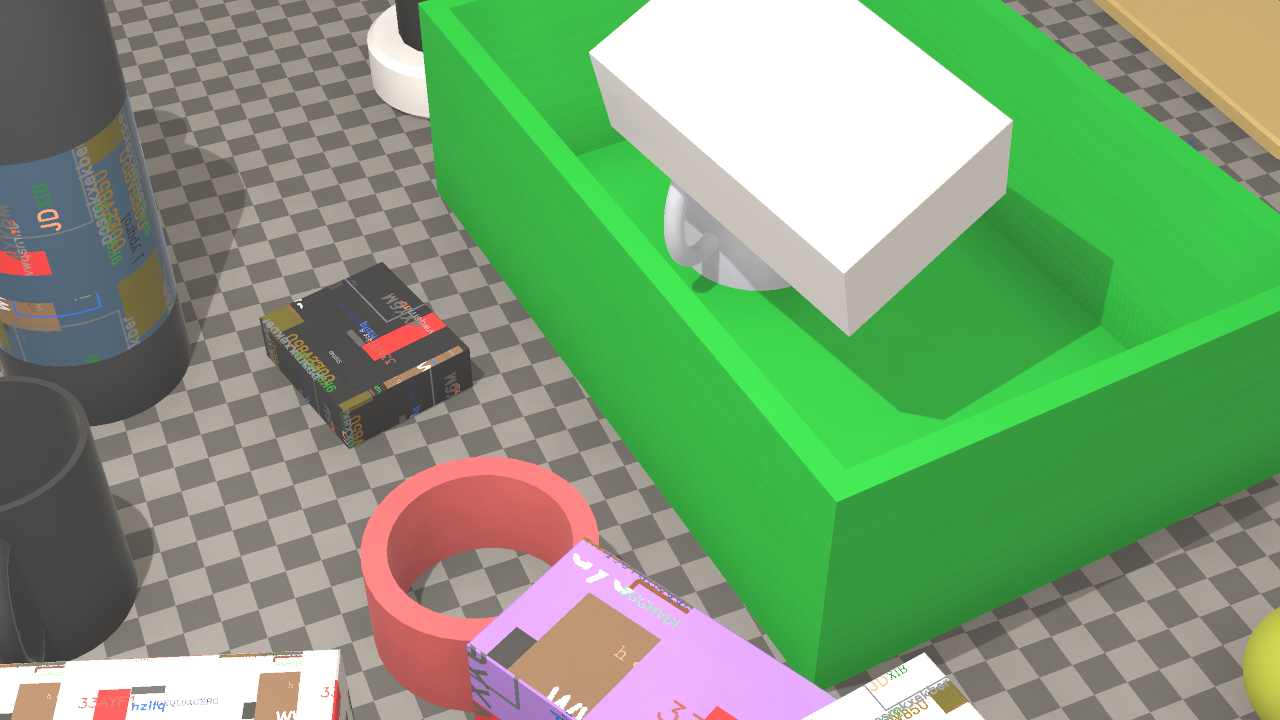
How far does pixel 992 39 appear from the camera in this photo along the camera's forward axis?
33.44 inches

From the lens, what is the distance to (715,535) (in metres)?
0.728

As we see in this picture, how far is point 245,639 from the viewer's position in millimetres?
711

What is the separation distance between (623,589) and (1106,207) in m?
0.339

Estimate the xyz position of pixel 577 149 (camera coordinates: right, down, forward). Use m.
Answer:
(-0.035, -0.118, 0.947)

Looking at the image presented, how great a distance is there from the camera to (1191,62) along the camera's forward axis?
1.003 m

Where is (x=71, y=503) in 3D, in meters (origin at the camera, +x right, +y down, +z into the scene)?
(-0.222, 0.056, 0.658)

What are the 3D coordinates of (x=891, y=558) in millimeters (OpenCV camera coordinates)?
(98, 77, 653)

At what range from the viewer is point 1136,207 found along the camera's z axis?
0.794m

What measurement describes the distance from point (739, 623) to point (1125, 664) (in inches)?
6.37

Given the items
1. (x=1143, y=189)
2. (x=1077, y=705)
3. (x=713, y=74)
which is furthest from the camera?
(x=1143, y=189)

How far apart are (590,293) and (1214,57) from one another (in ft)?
1.521

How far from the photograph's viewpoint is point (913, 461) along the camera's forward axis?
0.623 meters

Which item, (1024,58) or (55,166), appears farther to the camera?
(1024,58)

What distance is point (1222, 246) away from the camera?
29.53 inches

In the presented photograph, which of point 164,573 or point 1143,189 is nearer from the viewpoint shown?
point 164,573

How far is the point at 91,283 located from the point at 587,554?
10.70 inches

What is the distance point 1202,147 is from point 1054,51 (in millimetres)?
190

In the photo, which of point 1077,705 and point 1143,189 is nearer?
point 1077,705

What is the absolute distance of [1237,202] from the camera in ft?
2.408

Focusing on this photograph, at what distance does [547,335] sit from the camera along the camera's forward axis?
2.765 ft

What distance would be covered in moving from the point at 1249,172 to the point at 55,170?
0.635 metres

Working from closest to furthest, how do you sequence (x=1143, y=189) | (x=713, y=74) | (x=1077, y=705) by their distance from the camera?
(x=1077, y=705)
(x=713, y=74)
(x=1143, y=189)
